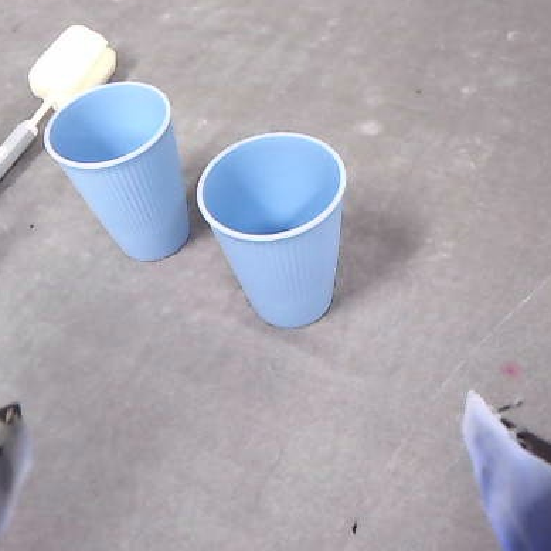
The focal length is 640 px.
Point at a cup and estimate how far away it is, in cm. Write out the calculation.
Location: (272, 191)
Edge pixels: (258, 314), (276, 134)
Size in the image = sqrt((276 - 258)^2 + (314 - 134)^2) = 181 px
Physical size ≈ 11.5 cm
Distance from the camera = focal length * physical size / size in the image = 640 * 11.5 / 181 = 40.7 cm
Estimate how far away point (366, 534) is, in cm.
33.5
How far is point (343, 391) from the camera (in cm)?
38.6
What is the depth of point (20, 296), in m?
0.472
